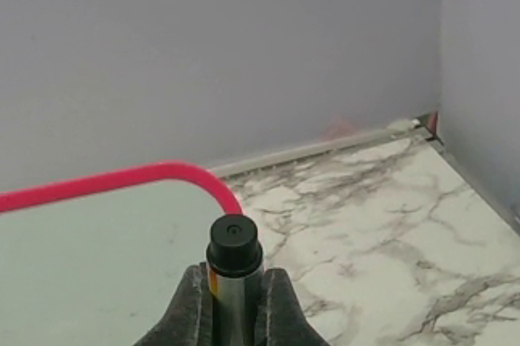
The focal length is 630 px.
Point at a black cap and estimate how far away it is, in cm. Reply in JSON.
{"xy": [232, 253], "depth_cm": 11.4}
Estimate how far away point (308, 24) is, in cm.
60.0
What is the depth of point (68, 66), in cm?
55.9
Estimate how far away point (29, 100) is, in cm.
56.5
